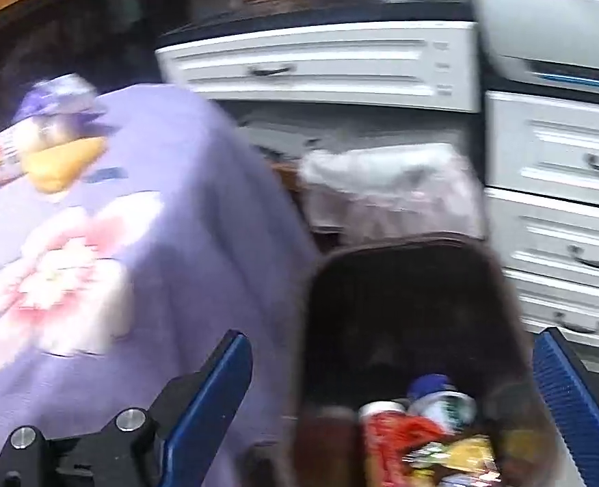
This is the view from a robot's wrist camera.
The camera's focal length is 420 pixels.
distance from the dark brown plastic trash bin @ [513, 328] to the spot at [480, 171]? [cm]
Best guess: 41.3 centimetres.
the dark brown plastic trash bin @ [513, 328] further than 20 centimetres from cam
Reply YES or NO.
YES
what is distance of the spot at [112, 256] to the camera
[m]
It's 0.241 metres away.
